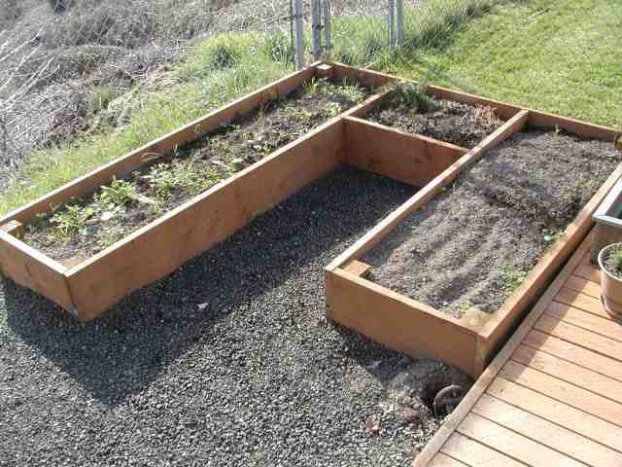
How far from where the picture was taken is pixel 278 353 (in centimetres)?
377

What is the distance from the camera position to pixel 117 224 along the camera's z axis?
14.3 feet

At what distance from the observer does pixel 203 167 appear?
4.88 metres

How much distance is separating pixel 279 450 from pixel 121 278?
149 cm

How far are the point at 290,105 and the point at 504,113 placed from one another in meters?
1.70

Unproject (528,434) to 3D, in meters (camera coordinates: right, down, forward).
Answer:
(0.95, 0.88, 3.06)

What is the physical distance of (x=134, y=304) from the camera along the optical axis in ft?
13.5

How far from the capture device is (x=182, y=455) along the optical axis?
323 cm

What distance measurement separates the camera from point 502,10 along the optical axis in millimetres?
8438

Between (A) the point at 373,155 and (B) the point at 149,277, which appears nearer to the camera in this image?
(B) the point at 149,277

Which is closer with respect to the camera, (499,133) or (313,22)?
(499,133)

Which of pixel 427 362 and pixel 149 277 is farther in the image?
pixel 149 277

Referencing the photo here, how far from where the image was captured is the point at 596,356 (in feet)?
11.3

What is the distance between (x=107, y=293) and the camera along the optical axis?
4.04 meters

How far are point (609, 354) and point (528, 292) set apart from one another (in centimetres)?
49

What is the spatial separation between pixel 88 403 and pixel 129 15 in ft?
20.4

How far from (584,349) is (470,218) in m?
1.12

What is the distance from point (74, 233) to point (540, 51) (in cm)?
530

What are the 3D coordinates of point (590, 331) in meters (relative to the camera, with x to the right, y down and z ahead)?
(1.43, 0.50, 3.58)

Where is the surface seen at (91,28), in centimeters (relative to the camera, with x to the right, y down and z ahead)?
(-265, -248, 847)

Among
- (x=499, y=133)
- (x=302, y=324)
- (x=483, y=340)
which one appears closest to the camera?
(x=483, y=340)

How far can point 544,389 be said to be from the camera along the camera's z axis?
327 cm

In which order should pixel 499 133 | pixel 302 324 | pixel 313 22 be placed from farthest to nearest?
1. pixel 313 22
2. pixel 499 133
3. pixel 302 324
